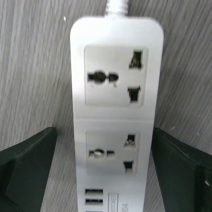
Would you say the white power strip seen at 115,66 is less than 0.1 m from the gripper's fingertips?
yep
